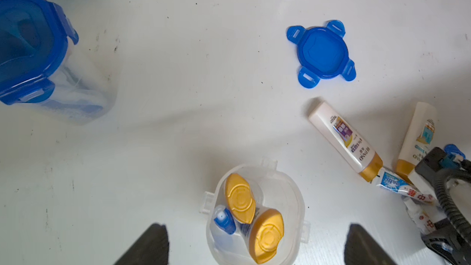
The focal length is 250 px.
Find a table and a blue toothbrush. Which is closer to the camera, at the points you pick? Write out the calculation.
Table: pixel (170, 123), depth ≈ 33.7 cm
Blue toothbrush: pixel (224, 218), depth ≈ 21.0 cm
Comparison: 21.0 < 33.7
Closer to the camera: blue toothbrush
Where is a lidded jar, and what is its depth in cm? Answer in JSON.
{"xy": [3, 42], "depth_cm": 21.9}
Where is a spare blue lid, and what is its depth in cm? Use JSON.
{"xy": [322, 52], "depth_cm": 40.3}
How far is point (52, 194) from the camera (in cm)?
29.1
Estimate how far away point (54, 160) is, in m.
0.301
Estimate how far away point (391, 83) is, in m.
0.417
